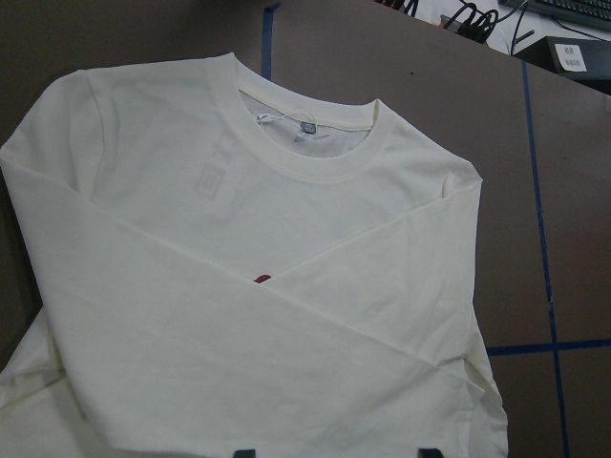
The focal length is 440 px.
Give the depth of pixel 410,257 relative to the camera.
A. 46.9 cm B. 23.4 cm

A

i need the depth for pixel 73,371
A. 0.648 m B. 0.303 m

B

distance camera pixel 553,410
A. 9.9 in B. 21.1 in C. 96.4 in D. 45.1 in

B

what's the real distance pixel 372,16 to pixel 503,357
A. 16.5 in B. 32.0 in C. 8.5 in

A

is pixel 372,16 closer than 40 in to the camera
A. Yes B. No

A

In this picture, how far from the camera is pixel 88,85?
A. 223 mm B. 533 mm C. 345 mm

C

